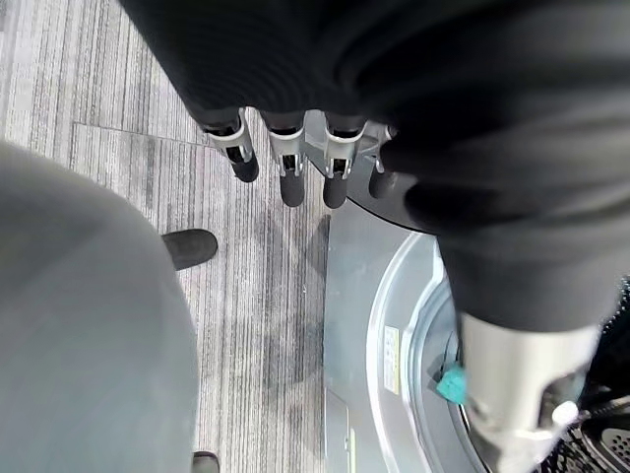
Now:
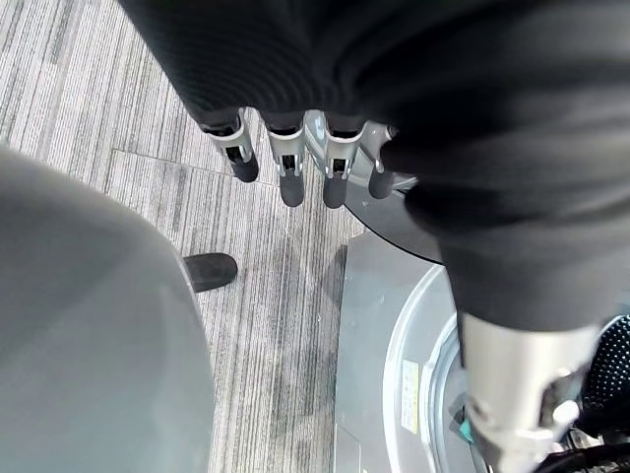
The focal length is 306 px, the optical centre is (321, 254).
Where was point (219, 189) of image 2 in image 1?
[191, 161]
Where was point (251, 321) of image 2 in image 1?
[236, 296]
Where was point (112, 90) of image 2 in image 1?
[67, 57]
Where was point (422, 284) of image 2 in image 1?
[401, 252]
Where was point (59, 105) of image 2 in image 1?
[11, 78]
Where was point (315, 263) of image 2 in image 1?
[298, 235]
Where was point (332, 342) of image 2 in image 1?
[318, 312]
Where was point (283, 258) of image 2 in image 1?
[264, 231]
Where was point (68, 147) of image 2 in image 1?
[25, 123]
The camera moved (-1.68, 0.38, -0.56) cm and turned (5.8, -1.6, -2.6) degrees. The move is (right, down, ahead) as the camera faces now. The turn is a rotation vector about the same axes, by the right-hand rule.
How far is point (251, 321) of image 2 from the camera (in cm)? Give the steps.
Same point in image 1: (236, 296)
Lens distortion: small
Without the rotation = (236, 296) rotated by (-5.8, 1.6, 2.6) degrees = (241, 324)
Disparity in x = 241 − 251 = -10 px
Pixels from centre = 241 − 321 = -80 px
Depth = (focal length × move right − pixels from centre × move ahead) ÷ disparity = (306 × (-1.68) − (-80) × (-0.56)) ÷ (-10) = (-514.08 − 44.8) ÷ (-10) = -558.88 ÷ (-10) = 55.9 cm
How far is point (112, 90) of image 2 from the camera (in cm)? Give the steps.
Same point in image 1: (67, 57)
Lens distortion: small
Without the rotation = (67, 57) rotated by (-5.8, 1.6, 2.6) degrees = (103, 92)
Disparity in x = 103 − 112 = -9 px, too small to triangulate
Depth ≈ 51.3 cm
